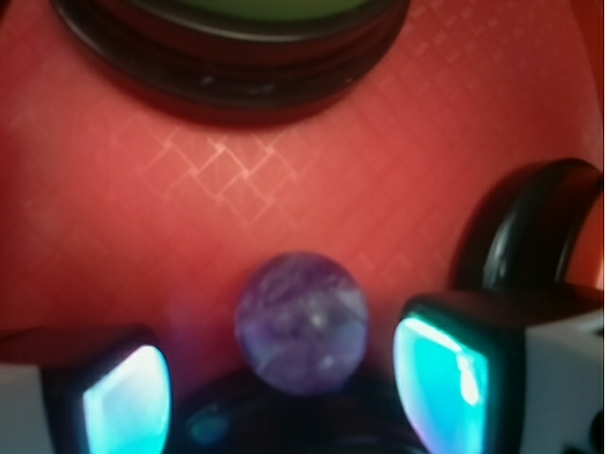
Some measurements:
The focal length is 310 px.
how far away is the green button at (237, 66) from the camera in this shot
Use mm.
approx. 56 millimetres
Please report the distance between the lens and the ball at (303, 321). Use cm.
approx. 5.1 centimetres
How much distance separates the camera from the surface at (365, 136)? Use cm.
approx. 7.9 centimetres
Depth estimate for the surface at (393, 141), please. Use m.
approx. 0.081 metres
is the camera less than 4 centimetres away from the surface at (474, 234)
no
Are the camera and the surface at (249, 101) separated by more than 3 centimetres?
yes
